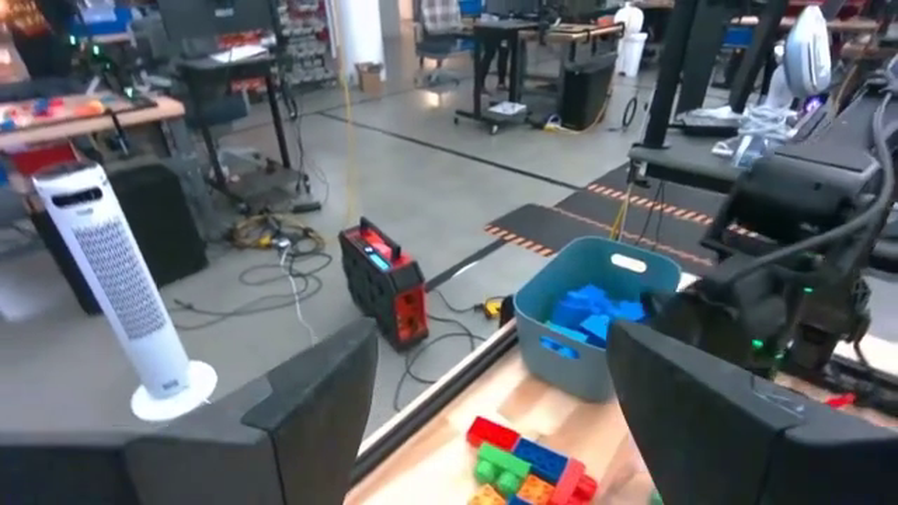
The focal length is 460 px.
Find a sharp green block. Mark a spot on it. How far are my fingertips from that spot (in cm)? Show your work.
Where the fingertips would meet: pixel (495, 336), depth ≈ 11.0 cm
Sharp green block: pixel (491, 455), depth ≈ 54.3 cm
Forward = object depth - fingertip depth = 54.3 - 11.0 = 43.3 cm
Right of the fingertips ≈ 3.6 cm
Down from the fingertips ≈ 21.9 cm
Straight-line distance = √(forward² + right² + down²) = √(43.3² + 3.6² + 21.9²) = 48.7 cm
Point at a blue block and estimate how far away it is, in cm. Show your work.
Location: (547, 462)
Edge pixels: (515, 449), (561, 472)
Span in pixels = √((561 - 515)² + (472 - 449)²) = 51 px
Actual span ≈ 6.0 cm
Distance = focal length × actual span / span in pixels = 460 × 6.0 / 51 = 54.1 cm
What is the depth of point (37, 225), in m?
2.069
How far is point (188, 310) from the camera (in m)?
2.225
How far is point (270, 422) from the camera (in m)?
0.060
